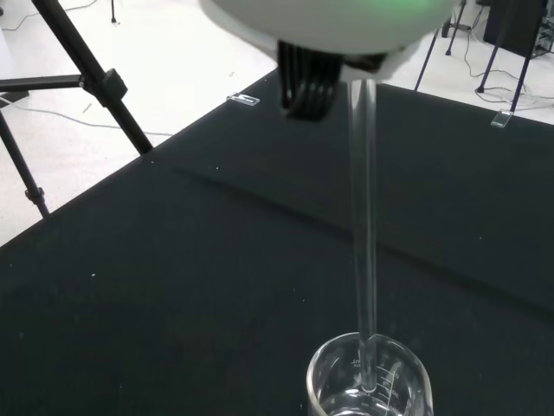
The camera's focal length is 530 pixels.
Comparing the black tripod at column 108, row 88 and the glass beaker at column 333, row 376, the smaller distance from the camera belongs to the glass beaker.
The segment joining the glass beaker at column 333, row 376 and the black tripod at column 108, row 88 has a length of 44.5 centimeters.
